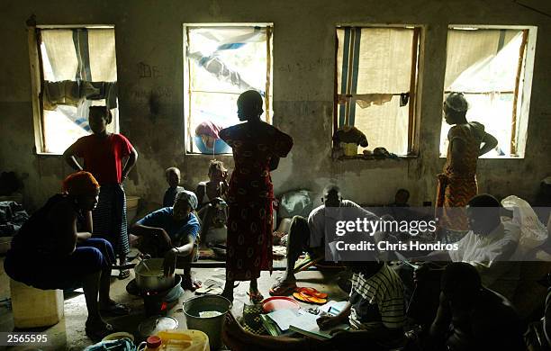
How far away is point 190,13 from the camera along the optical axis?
18.5 ft

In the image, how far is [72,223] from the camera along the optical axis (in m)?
2.83

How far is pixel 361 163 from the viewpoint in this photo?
6020mm

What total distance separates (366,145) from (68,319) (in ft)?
14.5

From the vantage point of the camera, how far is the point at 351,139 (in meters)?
5.91

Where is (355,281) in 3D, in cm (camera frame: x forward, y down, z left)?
(275, 74, -56)

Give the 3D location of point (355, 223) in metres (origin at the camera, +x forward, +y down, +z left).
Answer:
(3.96, 0.48, -0.80)

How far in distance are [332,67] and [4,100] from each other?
4945 millimetres

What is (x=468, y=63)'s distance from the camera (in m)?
6.01

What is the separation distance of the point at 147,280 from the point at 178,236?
61 centimetres

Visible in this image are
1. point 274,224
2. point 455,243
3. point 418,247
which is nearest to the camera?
point 455,243

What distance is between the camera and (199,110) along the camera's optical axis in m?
6.07

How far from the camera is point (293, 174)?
6.00 metres

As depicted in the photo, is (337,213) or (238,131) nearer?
(238,131)

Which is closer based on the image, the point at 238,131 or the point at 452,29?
the point at 238,131

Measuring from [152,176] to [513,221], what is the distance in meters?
4.75

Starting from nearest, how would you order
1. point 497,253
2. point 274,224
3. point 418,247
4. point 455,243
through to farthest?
1. point 497,253
2. point 455,243
3. point 418,247
4. point 274,224

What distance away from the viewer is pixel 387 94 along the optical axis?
5.99m

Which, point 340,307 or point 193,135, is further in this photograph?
point 193,135

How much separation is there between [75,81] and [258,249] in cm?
430

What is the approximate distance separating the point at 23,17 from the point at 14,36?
0.31 metres

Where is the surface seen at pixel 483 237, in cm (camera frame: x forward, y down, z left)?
(299, 47, -158)

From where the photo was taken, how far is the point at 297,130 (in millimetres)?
5906
